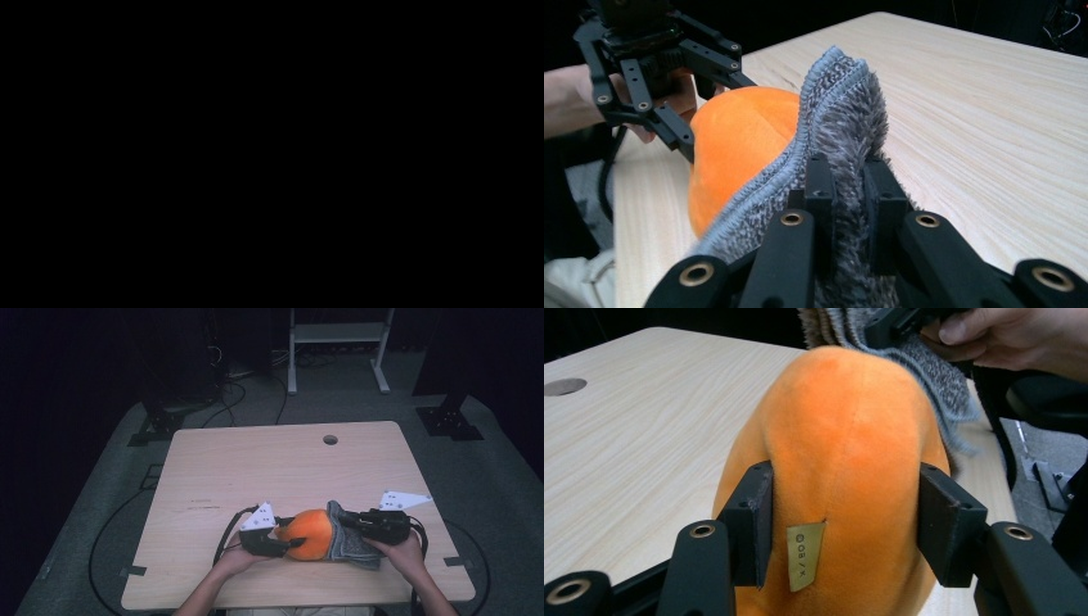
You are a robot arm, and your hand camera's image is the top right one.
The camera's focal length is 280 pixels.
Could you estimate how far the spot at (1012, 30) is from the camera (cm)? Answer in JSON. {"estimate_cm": 130.4}
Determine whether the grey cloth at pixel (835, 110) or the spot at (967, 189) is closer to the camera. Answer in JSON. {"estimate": "grey cloth at pixel (835, 110)"}
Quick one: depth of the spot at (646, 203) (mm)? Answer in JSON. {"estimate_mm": 281}
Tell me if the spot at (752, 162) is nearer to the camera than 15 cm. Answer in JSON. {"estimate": true}
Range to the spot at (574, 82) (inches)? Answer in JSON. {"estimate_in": 10.7}
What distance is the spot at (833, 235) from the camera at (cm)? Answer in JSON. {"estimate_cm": 7.6}
